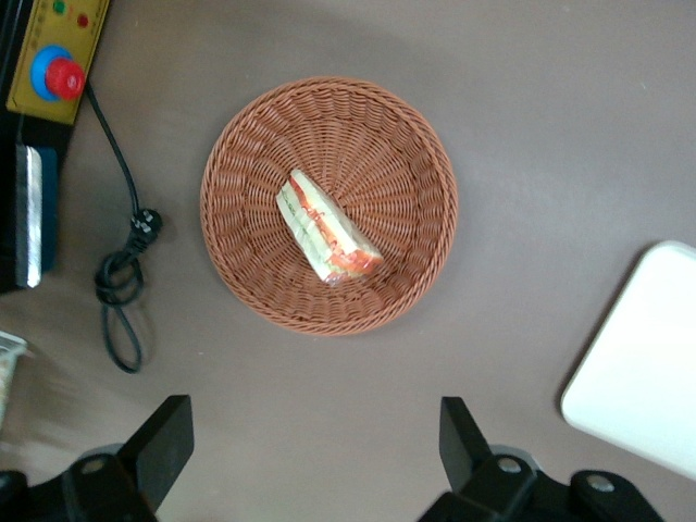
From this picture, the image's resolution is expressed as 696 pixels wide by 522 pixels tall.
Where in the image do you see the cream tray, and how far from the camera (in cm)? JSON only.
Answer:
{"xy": [642, 371], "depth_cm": 55.0}

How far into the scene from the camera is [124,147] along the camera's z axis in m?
0.534

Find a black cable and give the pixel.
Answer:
[125, 273]

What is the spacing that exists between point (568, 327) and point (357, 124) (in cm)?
37.4

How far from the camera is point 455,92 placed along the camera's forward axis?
505mm

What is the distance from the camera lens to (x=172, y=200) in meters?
0.542

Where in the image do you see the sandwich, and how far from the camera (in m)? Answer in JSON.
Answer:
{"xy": [327, 228], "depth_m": 0.432}

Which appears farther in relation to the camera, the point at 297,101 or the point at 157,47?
the point at 157,47

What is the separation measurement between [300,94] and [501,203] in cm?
27.5

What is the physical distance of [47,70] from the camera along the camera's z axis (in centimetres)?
43.8

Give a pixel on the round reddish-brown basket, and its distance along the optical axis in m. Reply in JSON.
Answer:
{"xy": [245, 287], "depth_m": 0.506}

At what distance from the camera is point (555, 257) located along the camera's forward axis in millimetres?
533

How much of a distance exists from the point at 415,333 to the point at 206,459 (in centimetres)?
35.3

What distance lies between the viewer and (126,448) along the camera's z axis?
11.4 centimetres

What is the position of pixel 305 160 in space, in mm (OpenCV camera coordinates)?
(-56, -129, 511)

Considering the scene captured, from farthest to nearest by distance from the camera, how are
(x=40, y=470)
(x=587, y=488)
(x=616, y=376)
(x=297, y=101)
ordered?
(x=40, y=470) → (x=616, y=376) → (x=297, y=101) → (x=587, y=488)

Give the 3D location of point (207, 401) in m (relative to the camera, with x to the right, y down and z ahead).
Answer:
(-0.201, 0.189, 0.588)

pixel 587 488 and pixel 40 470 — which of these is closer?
pixel 587 488

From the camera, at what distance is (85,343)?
58.1 cm

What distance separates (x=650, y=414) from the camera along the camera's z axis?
1.836 feet

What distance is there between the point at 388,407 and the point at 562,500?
19.65 inches

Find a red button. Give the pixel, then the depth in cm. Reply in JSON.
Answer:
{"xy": [54, 76], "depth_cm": 44.3}
